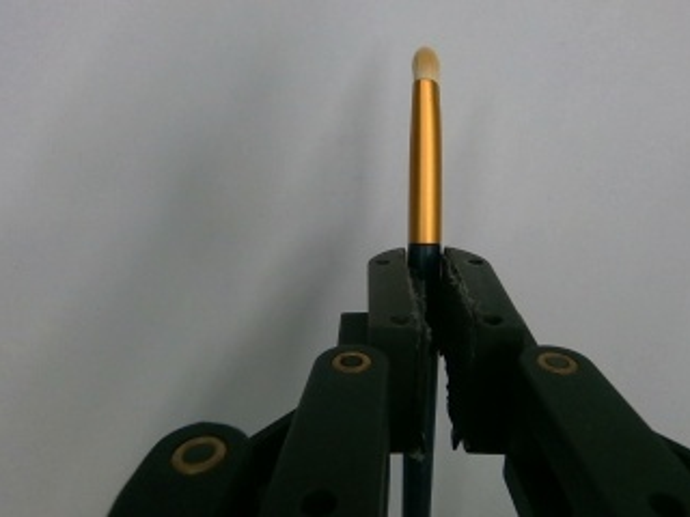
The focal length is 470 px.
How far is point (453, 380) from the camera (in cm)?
8.2
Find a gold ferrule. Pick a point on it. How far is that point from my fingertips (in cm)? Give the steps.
Where the fingertips would meet: at (423, 289), depth: about 11.4 cm
Gold ferrule: at (425, 113), depth: about 9.6 cm
Forward = object depth - fingertip depth = 9.6 - 11.4 = -1.8 cm
Right of the fingertips: about -0.1 cm
Down from the fingertips: about -3.7 cm
Distance = sqrt(forward^2 + right^2 + down^2) = sqrt((-1.8)^2 + (-0.1)^2 + (-3.7)^2) = 4.1 cm
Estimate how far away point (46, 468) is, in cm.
13.5
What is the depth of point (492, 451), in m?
0.077
